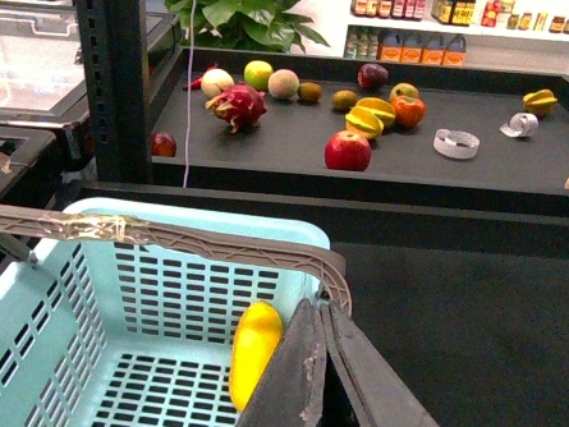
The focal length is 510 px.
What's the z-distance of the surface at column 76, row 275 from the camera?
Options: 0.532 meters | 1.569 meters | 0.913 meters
0.532 meters
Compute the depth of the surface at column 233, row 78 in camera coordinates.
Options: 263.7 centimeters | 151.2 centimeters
151.2 centimeters
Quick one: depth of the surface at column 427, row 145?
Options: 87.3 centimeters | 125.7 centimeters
125.7 centimeters
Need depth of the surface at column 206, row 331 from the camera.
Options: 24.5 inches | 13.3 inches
24.5 inches
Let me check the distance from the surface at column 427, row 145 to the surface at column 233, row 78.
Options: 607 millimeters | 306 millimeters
607 millimeters
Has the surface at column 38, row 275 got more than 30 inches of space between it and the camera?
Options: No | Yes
No
